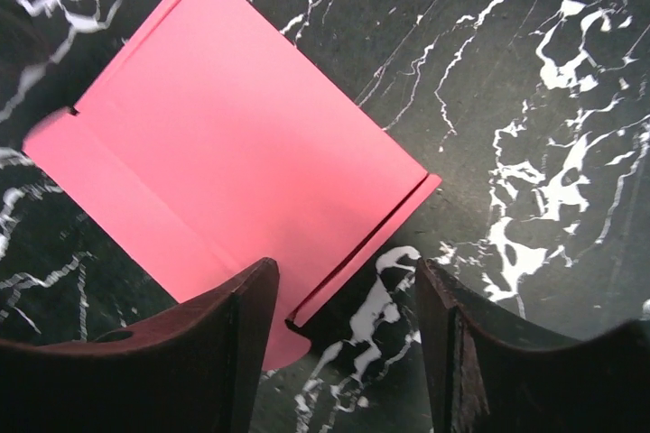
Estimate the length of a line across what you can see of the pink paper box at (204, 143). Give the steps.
True size ≈ 12.7 cm
Endpoints: (114, 60), (348, 277)
Apparent size = √((348 − 114)² + (277 − 60)²) = 319 px
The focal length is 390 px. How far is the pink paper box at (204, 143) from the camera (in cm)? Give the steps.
Depth = focal length × true size / apparent size = 390 × 12.7 / 319 = 15.5 cm
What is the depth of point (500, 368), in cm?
6.0
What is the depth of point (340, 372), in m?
0.18
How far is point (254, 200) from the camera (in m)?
0.15
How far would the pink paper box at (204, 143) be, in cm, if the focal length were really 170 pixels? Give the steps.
Depth = focal length × true size / apparent size = 170 × 12.7 / 319 = 6.8 cm
